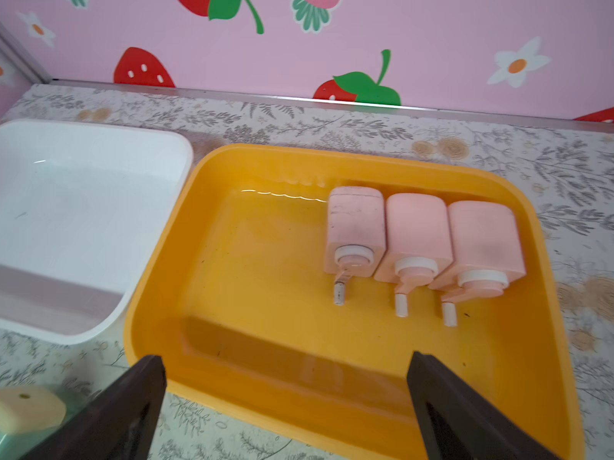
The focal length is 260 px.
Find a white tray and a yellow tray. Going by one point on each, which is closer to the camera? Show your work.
White tray: pixel (61, 199), depth ≈ 40.7 cm
Yellow tray: pixel (260, 258), depth ≈ 32.4 cm
Depths: 32.4 < 40.7
Closer: yellow tray
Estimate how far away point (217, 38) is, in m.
0.43
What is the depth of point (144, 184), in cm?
40.1
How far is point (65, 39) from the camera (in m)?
0.51
